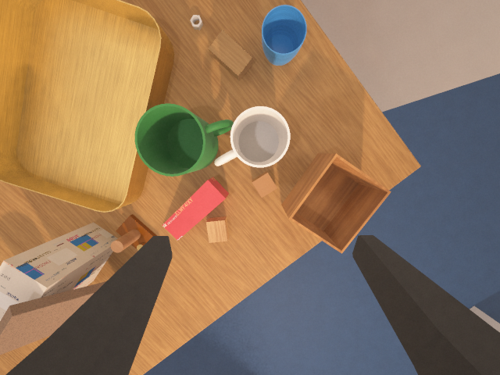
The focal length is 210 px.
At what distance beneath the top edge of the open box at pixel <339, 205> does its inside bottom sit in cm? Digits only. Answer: 8
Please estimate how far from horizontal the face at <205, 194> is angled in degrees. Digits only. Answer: 18
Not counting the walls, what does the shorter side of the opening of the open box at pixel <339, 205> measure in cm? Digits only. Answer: 9
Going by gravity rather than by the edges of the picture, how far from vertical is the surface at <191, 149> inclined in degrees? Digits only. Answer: 90
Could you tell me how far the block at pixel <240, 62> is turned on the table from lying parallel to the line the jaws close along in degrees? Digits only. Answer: 40
